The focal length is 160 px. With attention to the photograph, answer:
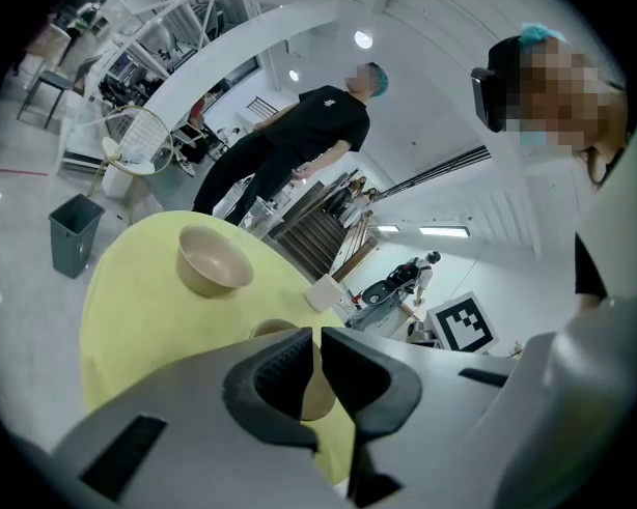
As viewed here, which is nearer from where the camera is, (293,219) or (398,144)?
(293,219)

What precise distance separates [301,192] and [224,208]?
1247mm

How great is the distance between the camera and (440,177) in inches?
81.66

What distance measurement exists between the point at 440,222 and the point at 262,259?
11.648 ft

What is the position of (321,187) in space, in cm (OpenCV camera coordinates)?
(4.7, -115.4, 254.6)

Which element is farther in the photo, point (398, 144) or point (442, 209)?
point (398, 144)

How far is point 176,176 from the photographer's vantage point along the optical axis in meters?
1.429

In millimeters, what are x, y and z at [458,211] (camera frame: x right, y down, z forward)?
(2354, -708, 2090)

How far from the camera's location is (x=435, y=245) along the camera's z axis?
2992 millimetres

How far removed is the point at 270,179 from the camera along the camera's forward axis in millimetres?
831

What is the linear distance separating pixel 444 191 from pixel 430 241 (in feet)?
5.221

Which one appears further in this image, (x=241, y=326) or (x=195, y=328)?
(x=241, y=326)

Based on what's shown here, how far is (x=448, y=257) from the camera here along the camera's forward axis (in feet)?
8.091

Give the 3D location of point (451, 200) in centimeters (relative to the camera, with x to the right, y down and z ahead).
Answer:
(212.6, -85.1, 198.9)

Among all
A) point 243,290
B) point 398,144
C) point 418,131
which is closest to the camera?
point 243,290

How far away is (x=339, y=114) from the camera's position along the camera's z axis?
76.0cm

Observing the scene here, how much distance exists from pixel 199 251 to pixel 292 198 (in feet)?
8.321

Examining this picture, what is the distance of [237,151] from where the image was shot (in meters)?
0.797

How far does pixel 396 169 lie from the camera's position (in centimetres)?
589.9

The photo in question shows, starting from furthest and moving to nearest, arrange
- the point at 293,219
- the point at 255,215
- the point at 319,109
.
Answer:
the point at 293,219
the point at 319,109
the point at 255,215

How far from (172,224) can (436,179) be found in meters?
3.238

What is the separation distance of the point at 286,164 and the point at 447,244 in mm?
3401

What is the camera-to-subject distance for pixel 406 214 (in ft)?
11.492
